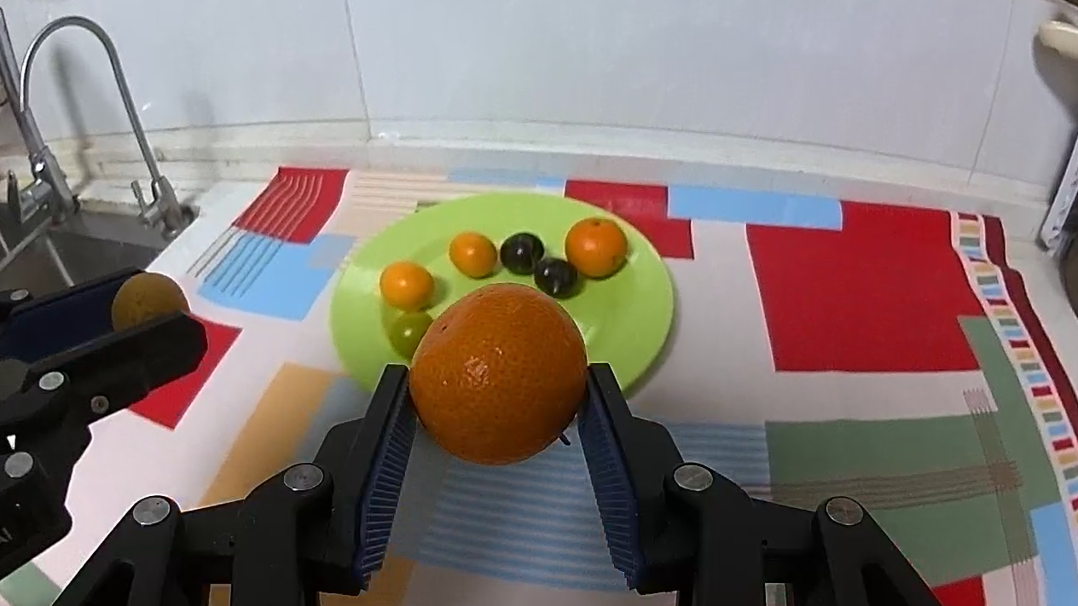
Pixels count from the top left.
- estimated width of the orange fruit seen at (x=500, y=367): 3 cm
